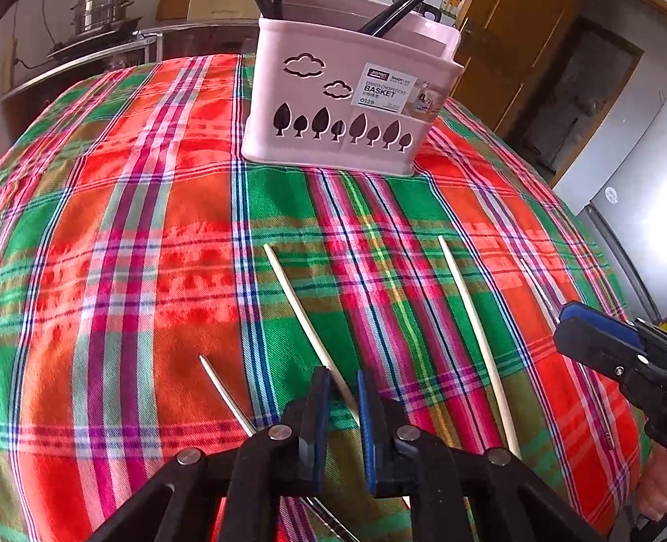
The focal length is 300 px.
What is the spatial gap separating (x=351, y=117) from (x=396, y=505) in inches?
9.23

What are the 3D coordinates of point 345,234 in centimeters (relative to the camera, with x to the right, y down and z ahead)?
(0.7, -2.2, 18.0)

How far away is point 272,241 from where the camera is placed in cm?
16.3

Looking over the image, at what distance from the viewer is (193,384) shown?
10.8 cm

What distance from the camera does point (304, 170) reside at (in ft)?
0.682

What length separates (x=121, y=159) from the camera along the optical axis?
0.583 ft

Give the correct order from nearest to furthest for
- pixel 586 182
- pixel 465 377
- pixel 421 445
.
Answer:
pixel 421 445, pixel 465 377, pixel 586 182

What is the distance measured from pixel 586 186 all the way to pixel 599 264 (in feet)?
8.751

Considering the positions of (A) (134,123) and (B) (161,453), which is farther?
(A) (134,123)

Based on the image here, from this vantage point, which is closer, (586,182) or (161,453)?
(161,453)

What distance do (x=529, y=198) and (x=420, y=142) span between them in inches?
7.14

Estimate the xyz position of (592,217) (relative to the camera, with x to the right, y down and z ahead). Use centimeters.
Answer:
(88.5, -21.5, 72.2)

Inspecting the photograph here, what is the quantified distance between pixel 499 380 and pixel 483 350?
0.068ft

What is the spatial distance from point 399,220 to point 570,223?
29.6cm

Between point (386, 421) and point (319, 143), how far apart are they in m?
0.195

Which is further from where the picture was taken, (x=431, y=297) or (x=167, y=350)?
(x=431, y=297)

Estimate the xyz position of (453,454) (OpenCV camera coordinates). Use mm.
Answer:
(34, 51, 67)

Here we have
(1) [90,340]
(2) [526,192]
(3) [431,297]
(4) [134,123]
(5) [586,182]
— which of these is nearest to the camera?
(1) [90,340]

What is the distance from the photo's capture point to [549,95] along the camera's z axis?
85.62 inches

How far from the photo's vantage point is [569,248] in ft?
0.885

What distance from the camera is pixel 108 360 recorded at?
3.96 inches

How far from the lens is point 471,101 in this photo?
126.9cm

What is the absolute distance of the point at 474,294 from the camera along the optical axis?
0.585 ft
